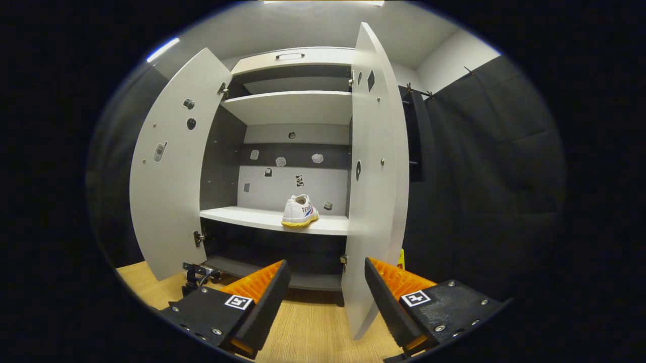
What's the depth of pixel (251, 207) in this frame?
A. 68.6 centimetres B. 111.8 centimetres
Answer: A
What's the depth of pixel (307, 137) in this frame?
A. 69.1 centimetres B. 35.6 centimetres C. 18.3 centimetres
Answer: A
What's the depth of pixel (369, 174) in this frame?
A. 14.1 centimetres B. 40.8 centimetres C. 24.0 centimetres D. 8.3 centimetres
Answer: C
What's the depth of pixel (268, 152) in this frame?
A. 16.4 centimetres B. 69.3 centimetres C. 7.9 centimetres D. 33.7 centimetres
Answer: B
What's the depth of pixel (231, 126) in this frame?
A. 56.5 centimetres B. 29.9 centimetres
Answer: A
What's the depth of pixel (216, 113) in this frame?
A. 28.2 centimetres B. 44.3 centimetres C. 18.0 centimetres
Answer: B
